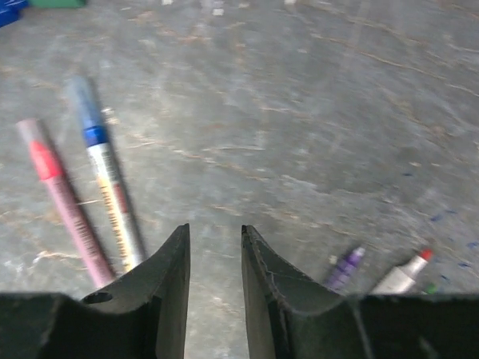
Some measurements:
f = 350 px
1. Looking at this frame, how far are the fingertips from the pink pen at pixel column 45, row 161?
about 12.8 cm
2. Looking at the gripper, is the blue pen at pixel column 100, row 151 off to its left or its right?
left
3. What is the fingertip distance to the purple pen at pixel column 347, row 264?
about 10.6 cm
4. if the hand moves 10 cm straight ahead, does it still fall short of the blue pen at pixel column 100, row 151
no
